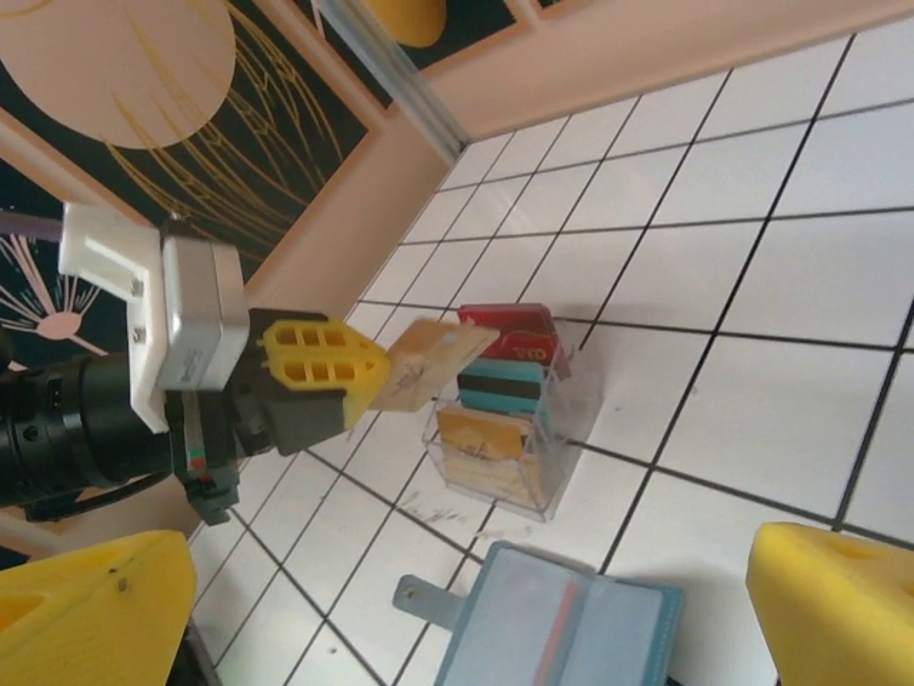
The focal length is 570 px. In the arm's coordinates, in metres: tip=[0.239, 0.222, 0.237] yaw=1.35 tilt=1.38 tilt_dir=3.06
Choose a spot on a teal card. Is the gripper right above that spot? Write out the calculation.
Teal card: at (500, 383)
Going straight down, the gripper lands: below the picture
Error right in the picture ≈ -0.089 m
Error up in the picture ≈ 0.233 m
Picture right, in the arm's axes = (cos(yaw), sin(yaw)) = (cos(1.35), sin(1.35)) = (0.219, 0.976)
Picture up, in the arm's axes = (-sin(yaw), cos(yaw)) = (-0.976, 0.219)
Move = error right × picture right + error up × picture up = -0.089 × (0.219, 0.976) + 0.233 × (-0.976, 0.219) = (-0.247, -0.036) m
New position = tip + move = (0.239, 0.222) + (-0.247, -0.036) = (-0.008, 0.186) m
Distance to move = √((-0.247)² + (-0.036)²) = 0.250 m
Lined up (within 0.02 m)? 0.250 ≥ 0.02, so no
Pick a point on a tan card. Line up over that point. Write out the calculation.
Tan card: at (484, 436)
Going straight down, the gripper lands: below the picture
Error right in the picture ≈ -0.113 m
Error up in the picture ≈ 0.206 m
Picture right, in the arm's axes = (cos(yaw), sin(yaw)) = (cos(1.35), sin(1.35)) = (0.219, 0.976)
Picture up, in the arm's axes = (-sin(yaw), cos(yaw)) = (-0.976, 0.219)
Move = error right × picture right + error up × picture up = -0.113 × (0.219, 0.976) + 0.206 × (-0.976, 0.219) = (-0.226, -0.065) m
New position = tip + move = (0.239, 0.222) + (-0.226, -0.065) = (0.013, 0.157) m
Distance to move = √((-0.226)² + (-0.065)²) = 0.235 m
Already lined up (within 0.02 m)? 0.235 ≥ 0.02, so no
